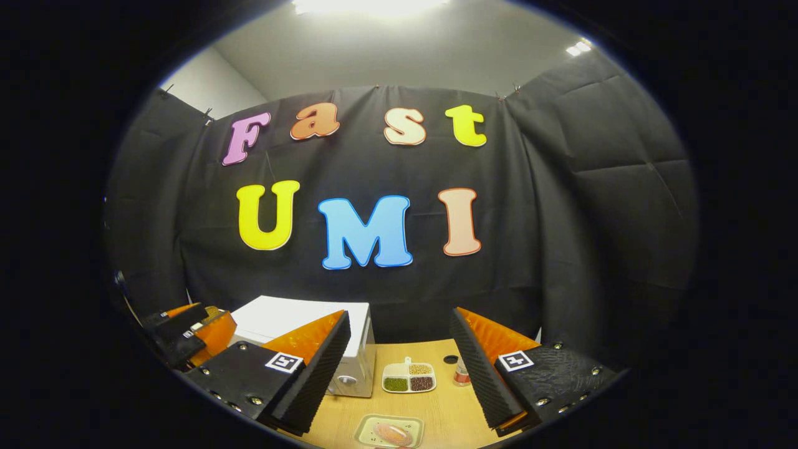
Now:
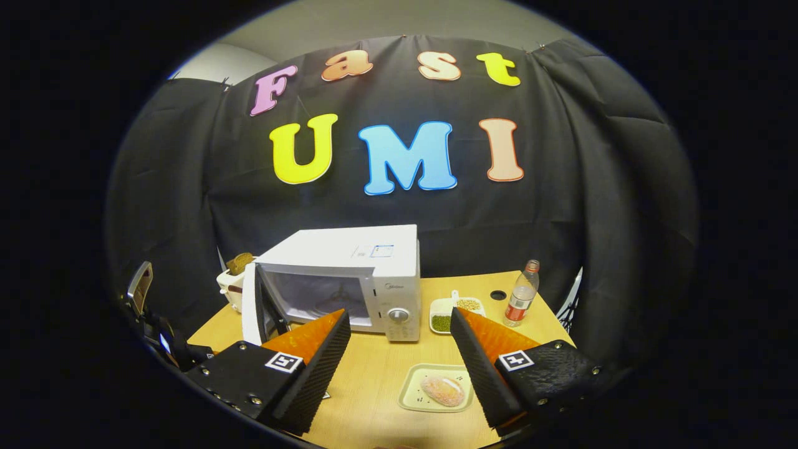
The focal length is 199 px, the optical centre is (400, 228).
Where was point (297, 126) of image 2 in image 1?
[262, 188]
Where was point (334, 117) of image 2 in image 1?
[296, 185]
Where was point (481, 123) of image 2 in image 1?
[440, 195]
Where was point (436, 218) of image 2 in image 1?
[391, 293]
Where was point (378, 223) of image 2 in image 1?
[334, 295]
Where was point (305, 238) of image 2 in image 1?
[266, 304]
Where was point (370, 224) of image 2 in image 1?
[327, 295]
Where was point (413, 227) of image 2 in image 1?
[365, 305]
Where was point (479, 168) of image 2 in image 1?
[435, 243]
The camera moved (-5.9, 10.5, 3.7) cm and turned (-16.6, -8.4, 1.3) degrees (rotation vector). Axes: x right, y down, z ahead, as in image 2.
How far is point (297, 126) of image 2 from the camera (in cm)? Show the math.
In image 1: (262, 188)
Lens distortion: too large to triangulate
Depth by eye ≈ 63.9 cm
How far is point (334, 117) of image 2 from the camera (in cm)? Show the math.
In image 1: (296, 185)
Lens distortion: too large to triangulate
Depth by eye ≈ 64.9 cm
